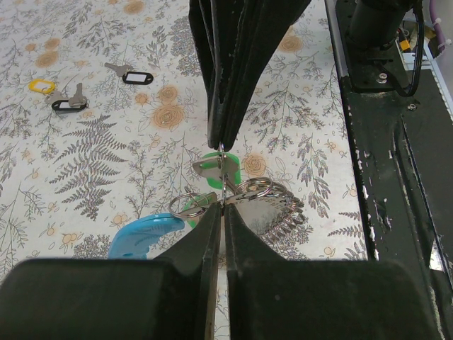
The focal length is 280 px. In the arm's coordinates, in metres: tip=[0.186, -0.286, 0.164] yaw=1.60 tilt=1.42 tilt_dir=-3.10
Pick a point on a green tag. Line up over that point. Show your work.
Green tag: at (234, 171)
Going straight down, the gripper lands at: (238, 267)
Offset right in the image ≈ 0.009 m
Offset up in the image ≈ 0.019 m
Image right, in the arm's axes = (cos(yaw), sin(yaw)) = (cos(1.60), sin(1.60)) = (-0.029, 1.000)
Image up, in the arm's axes = (-sin(yaw), cos(yaw)) = (-1.000, -0.029)
Move = offset right × image right + offset up × image up = 0.009 × (-0.029, 1.000) + 0.019 × (-1.000, -0.029) = (-0.019, 0.008) m
Target = tip + move = (0.186, -0.286) + (-0.019, 0.008) = (0.167, -0.278) m
Distance to move = √((-0.019)² + 0.008²) = 0.021 m
Lined up before the move (within 0.02 m)? 0.021 ≥ 0.02, so no
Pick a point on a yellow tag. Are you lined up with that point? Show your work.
Yellow tag: at (40, 86)
Going straight down, the gripper lands at: (238, 267)
Offset right in the image ≈ -0.302 m
Offset up in the image ≈ 0.275 m
Image right, in the arm's axes = (cos(yaw), sin(yaw)) = (cos(1.60), sin(1.60)) = (-0.029, 1.000)
Image up, in the arm's axes = (-sin(yaw), cos(yaw)) = (-1.000, -0.029)
Move = offset right × image right + offset up × image up = -0.302 × (-0.029, 1.000) + 0.275 × (-1.000, -0.029) = (-0.266, -0.310) m
Target = tip + move = (0.186, -0.286) + (-0.266, -0.310) = (-0.080, -0.596) m
Distance to move = √((-0.266)² + (-0.310)²) = 0.408 m
Lined up (within 0.02 m)? 0.408 ≥ 0.02, so no
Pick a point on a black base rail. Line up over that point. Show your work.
Black base rail: at (396, 177)
Going straight down, the gripper lands at: (238, 267)
Offset right in the image ≈ 0.179 m
Offset up in the image ≈ 0.091 m
Image right, in the arm's axes = (cos(yaw), sin(yaw)) = (cos(1.60), sin(1.60)) = (-0.029, 1.000)
Image up, in the arm's axes = (-sin(yaw), cos(yaw)) = (-1.000, -0.029)
Move = offset right × image right + offset up × image up = 0.179 × (-0.029, 1.000) + 0.091 × (-1.000, -0.029) = (-0.096, 0.176) m
Target = tip + move = (0.186, -0.286) + (-0.096, 0.176) = (0.090, -0.110) m
Distance to move = √((-0.096)² + 0.176²) = 0.200 m
Lined up before the move (within 0.02 m)? 0.200 ≥ 0.02, so no
